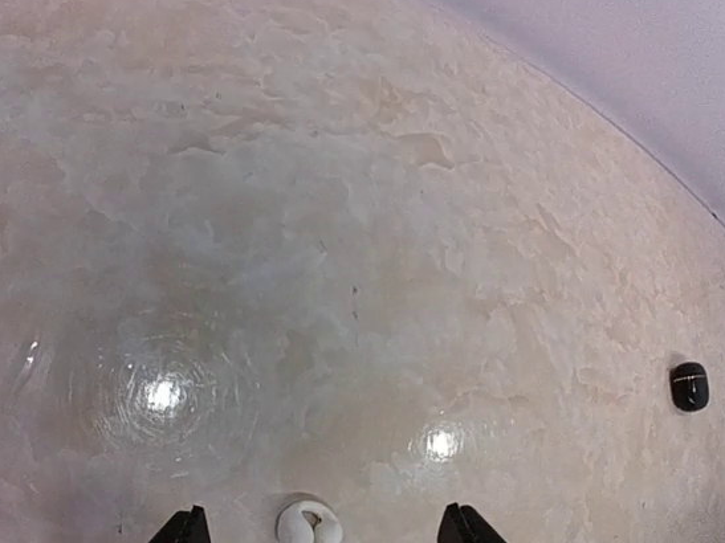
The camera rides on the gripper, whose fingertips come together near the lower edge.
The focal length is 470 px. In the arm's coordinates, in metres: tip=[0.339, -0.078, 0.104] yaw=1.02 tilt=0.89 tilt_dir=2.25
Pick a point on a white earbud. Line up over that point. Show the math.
White earbud: at (297, 531)
Going straight down, the gripper lands at: (233, 504)
Gap right in the picture: about 0.027 m
Gap up in the picture: about -0.012 m
Picture right, in the arm's axes = (cos(yaw), sin(yaw)) = (cos(1.02), sin(1.02)) = (0.523, 0.852)
Picture up, in the arm's axes = (-sin(yaw), cos(yaw)) = (-0.852, 0.523)
Move = gap right * picture right + gap up * picture up = 0.027 * (0.523, 0.852) + (-0.012) * (-0.852, 0.523) = (0.024, 0.017) m
Goal = tip + move = (0.339, -0.078) + (0.024, 0.017) = (0.363, -0.061) m
Length of the move = sqrt(0.024^2 + 0.017^2) = 0.029 m
Already lined up (within 0.02 m)? 0.029 >= 0.02, so no
